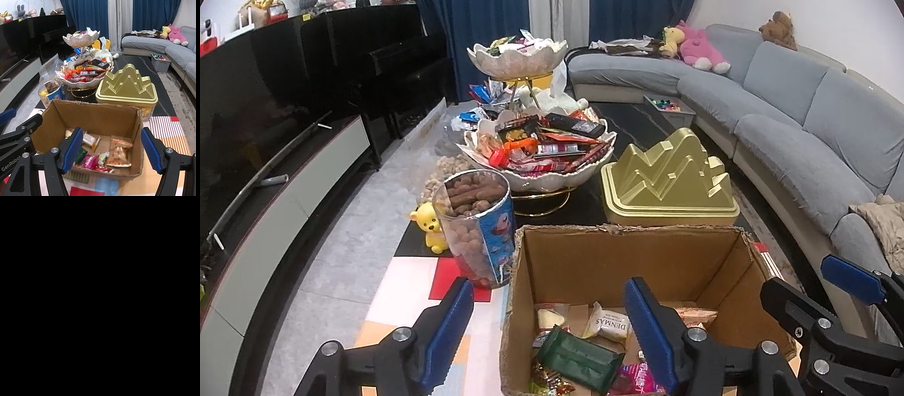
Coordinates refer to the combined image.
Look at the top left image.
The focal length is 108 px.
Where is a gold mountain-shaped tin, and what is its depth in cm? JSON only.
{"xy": [126, 87], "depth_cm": 32.7}
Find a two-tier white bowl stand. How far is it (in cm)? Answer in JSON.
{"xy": [82, 73], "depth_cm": 44.7}
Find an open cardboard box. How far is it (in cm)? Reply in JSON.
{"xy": [93, 117], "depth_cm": 28.6}
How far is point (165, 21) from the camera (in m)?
1.81
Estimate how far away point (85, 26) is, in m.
2.02
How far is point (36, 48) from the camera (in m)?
1.26
